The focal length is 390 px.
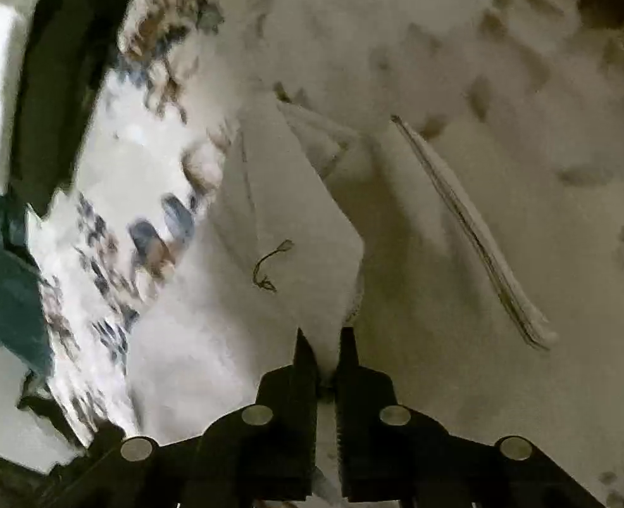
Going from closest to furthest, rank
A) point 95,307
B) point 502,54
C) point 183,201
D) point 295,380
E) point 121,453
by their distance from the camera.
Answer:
point 121,453 → point 295,380 → point 502,54 → point 183,201 → point 95,307

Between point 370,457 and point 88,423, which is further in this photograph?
point 88,423

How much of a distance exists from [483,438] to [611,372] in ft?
0.249

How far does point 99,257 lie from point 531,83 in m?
0.484

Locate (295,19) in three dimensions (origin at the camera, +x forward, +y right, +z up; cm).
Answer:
(20.7, -1.1, 14.2)

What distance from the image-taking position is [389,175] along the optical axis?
19.3 centimetres

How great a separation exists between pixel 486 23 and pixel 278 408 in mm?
179

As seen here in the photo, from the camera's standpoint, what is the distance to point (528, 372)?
0.551ft

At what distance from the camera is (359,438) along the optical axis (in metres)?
0.073

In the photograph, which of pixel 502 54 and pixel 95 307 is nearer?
pixel 502 54

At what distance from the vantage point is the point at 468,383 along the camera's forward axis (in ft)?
0.607

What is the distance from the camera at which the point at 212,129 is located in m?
0.269

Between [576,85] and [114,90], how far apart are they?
402mm

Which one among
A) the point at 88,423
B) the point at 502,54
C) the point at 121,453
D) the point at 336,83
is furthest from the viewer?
the point at 88,423

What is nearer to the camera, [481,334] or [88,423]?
[481,334]

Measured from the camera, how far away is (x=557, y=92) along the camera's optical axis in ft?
0.447

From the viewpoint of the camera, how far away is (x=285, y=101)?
226mm

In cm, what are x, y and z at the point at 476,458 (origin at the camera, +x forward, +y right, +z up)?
(6.4, 3.2, -4.0)

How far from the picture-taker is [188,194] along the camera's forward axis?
30.1cm

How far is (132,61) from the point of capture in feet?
1.039

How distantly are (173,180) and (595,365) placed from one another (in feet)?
1.058

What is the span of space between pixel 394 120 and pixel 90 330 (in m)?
0.566

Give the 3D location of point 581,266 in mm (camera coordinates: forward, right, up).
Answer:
(146, 121, -7)
